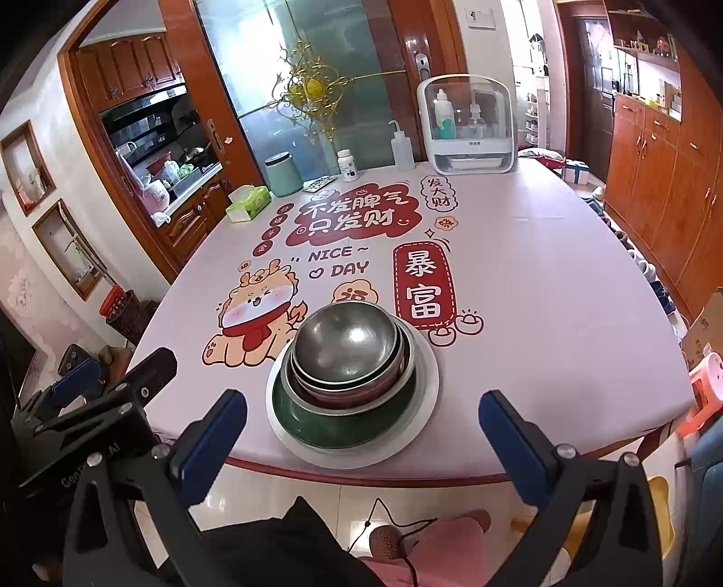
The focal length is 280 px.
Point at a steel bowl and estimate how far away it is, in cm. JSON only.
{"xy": [348, 343], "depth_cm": 29.2}
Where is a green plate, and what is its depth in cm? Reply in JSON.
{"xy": [316, 418], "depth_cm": 26.7}
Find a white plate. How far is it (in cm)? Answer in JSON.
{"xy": [425, 370], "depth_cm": 32.6}
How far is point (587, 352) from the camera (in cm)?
28.9
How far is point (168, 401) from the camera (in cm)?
39.6
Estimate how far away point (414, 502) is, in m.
0.796
